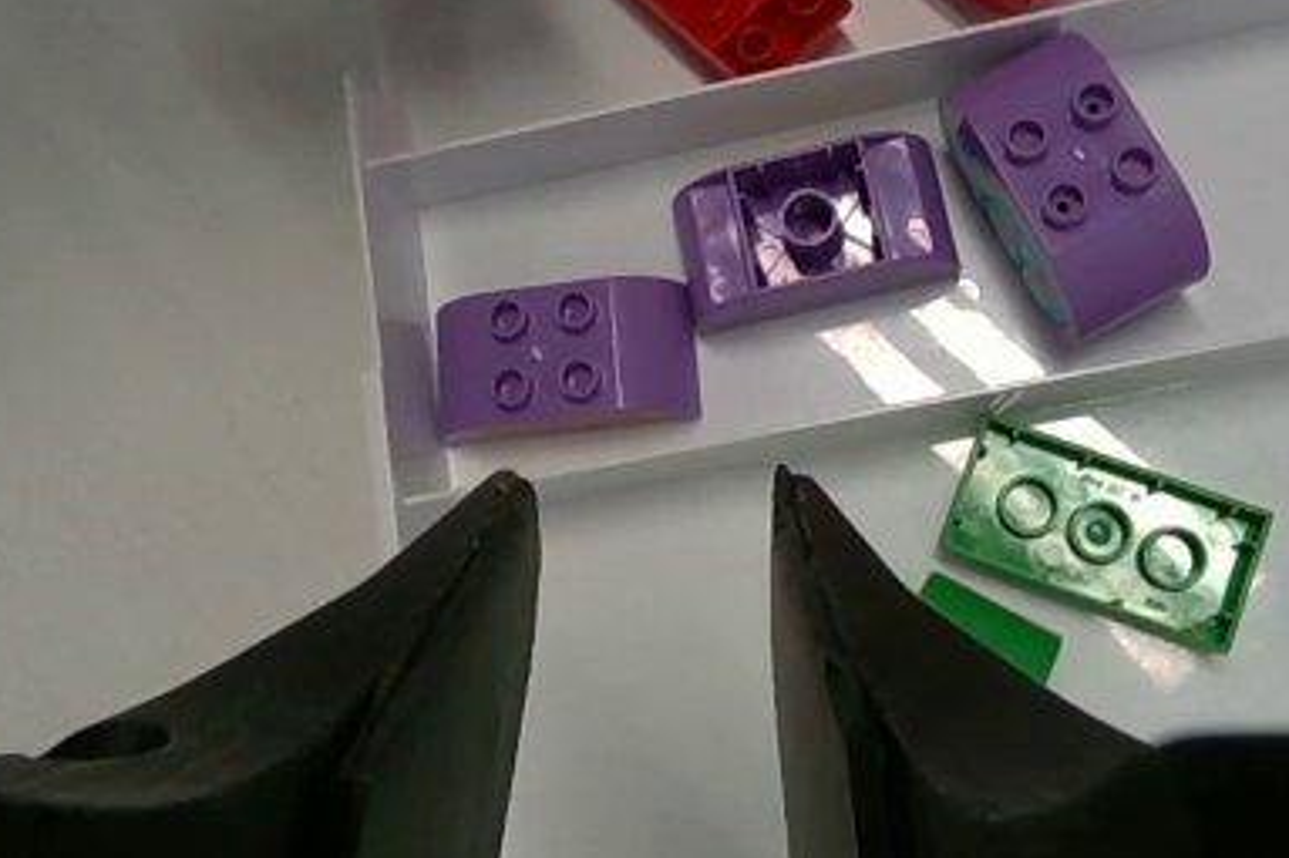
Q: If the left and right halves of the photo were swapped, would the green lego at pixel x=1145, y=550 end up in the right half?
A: no
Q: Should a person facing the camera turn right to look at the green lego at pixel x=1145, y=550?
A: no
